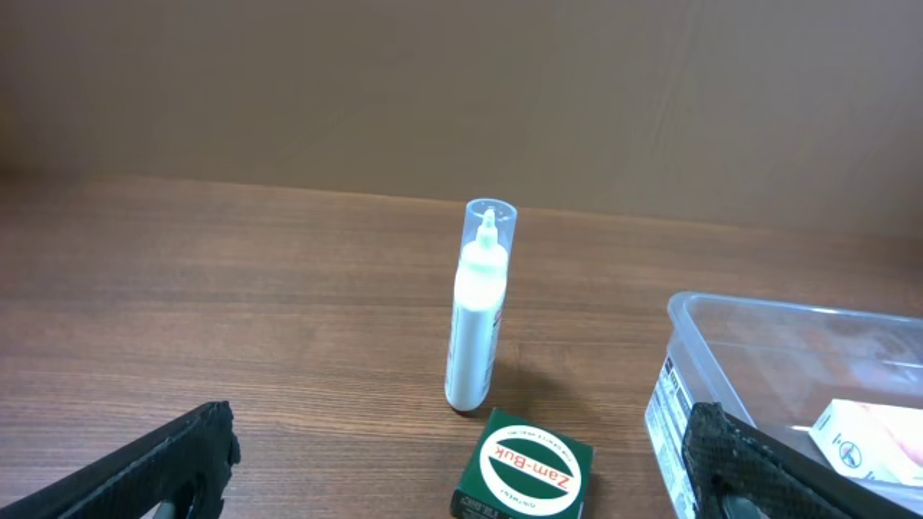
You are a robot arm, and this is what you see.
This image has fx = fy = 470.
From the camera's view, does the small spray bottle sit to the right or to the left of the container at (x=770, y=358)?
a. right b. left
b
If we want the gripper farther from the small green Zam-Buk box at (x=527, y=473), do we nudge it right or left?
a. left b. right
a
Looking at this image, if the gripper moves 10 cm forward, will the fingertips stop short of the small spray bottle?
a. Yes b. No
a
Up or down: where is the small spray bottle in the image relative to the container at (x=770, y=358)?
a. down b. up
b
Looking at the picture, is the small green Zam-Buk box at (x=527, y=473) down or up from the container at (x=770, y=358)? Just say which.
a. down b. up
a
